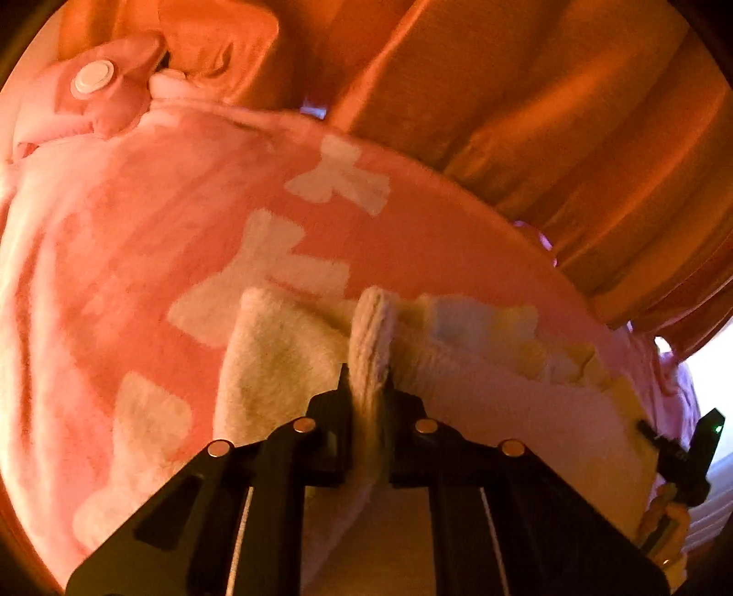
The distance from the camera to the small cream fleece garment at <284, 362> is 11.6 cm.
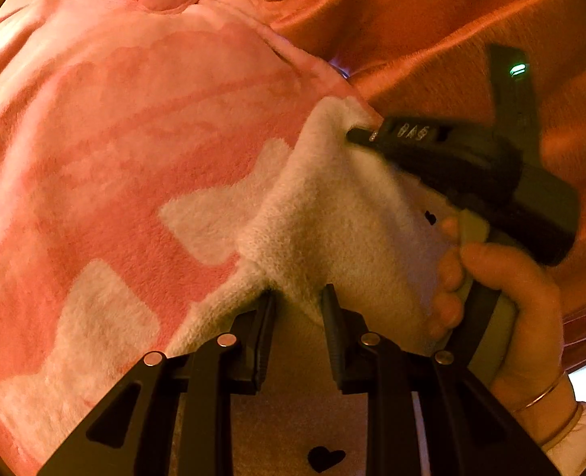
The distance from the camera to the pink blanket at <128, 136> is 10.3 cm.
